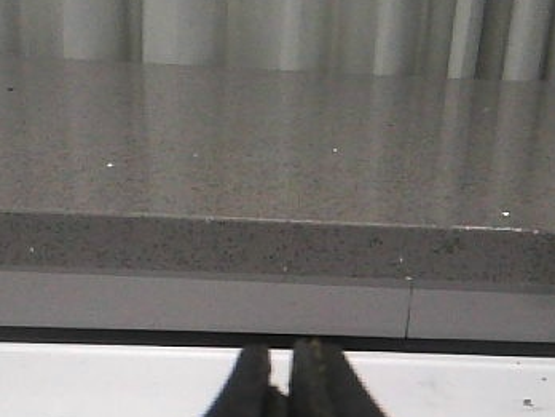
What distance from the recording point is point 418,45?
1.127m

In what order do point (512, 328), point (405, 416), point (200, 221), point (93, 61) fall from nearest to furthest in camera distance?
point (405, 416) < point (200, 221) < point (512, 328) < point (93, 61)

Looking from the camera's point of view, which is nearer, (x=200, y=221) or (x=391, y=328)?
(x=200, y=221)

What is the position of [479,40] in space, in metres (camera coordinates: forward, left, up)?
(1.116, -0.288, 0.238)

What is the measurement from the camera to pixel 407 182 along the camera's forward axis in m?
0.608

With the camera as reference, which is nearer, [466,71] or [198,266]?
[198,266]

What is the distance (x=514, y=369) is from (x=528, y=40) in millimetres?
698

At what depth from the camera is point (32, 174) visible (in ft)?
1.915

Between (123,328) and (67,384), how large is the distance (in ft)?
0.215

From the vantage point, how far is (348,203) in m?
0.550

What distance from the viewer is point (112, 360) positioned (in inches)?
20.54

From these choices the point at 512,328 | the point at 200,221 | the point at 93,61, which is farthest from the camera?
the point at 93,61

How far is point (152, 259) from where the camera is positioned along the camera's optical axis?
52.2cm

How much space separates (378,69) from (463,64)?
0.119 meters

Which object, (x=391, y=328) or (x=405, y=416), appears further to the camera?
(x=391, y=328)

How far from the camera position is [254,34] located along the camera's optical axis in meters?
1.128

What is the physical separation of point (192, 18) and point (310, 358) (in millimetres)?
1025

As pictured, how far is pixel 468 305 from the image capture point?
1.785ft

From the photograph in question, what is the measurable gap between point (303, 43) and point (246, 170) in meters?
0.528

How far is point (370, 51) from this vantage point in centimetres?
111.4

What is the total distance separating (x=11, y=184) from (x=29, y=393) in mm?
157

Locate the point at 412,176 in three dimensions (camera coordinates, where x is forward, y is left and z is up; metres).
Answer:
(0.623, -0.108, 0.026)

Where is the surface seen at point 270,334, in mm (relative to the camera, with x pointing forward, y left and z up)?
(553, 5, -89)
